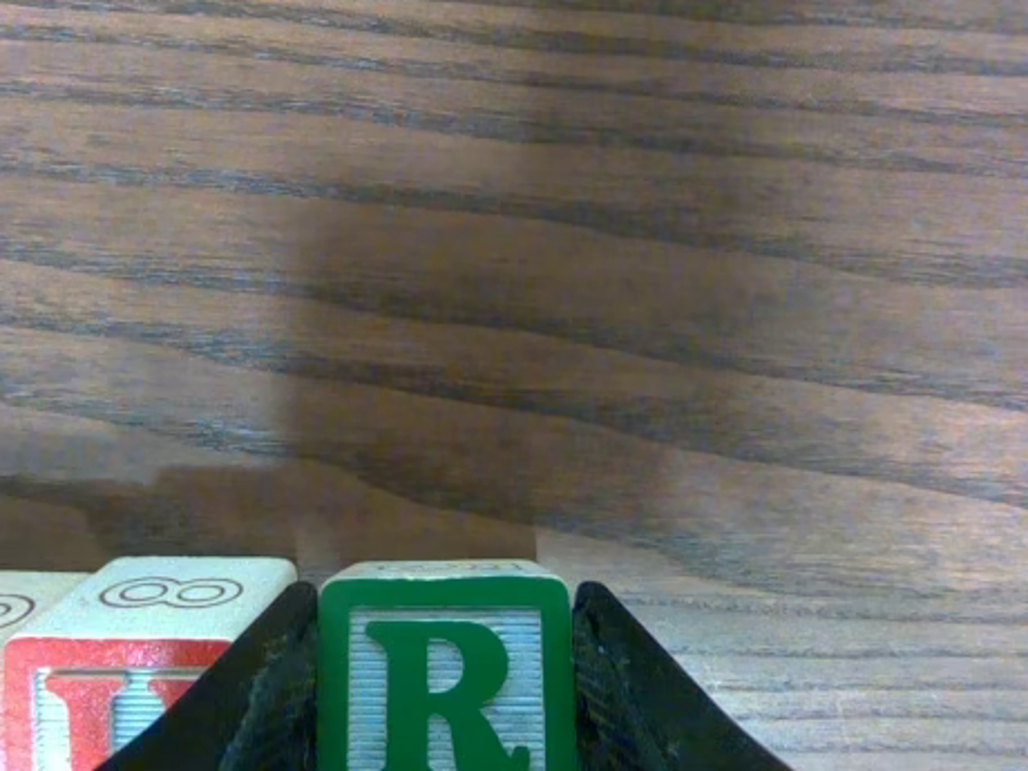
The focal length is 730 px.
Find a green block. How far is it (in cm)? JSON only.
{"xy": [445, 658], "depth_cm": 8.0}
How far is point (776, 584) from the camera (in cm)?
11.5
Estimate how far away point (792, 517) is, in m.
0.12
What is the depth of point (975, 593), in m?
0.12
